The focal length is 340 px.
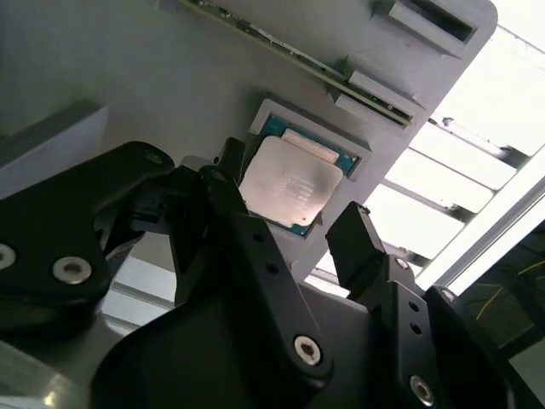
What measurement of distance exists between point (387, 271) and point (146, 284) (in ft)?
0.61

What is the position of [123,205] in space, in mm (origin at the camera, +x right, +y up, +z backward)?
(-39, -1, -88)

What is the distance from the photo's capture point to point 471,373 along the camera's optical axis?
0.09 meters

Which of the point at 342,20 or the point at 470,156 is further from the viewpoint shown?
the point at 470,156

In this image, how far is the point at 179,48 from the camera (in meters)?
0.15

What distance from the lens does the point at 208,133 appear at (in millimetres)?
171

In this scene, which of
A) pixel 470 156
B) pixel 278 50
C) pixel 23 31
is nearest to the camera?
pixel 278 50

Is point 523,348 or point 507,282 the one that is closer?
point 507,282

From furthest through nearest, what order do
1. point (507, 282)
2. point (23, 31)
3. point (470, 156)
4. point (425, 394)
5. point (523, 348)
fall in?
point (523, 348)
point (507, 282)
point (470, 156)
point (23, 31)
point (425, 394)

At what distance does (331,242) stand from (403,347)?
2.87 inches

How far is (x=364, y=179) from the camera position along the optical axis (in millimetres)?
178

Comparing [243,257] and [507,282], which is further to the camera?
[507,282]

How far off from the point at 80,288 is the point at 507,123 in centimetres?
19.3

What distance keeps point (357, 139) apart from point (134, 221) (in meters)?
0.11

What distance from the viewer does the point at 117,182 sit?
8.6cm

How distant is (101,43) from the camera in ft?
0.50

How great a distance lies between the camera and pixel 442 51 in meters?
0.13

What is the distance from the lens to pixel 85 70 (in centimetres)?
15.8

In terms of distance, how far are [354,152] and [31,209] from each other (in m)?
0.13

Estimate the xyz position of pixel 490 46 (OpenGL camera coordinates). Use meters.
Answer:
(0.097, 0.069, -0.148)

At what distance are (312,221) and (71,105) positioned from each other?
13.4 cm

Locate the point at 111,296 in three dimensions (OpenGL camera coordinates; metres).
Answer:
(-0.118, -0.070, -0.247)

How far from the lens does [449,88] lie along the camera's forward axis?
5.99 inches
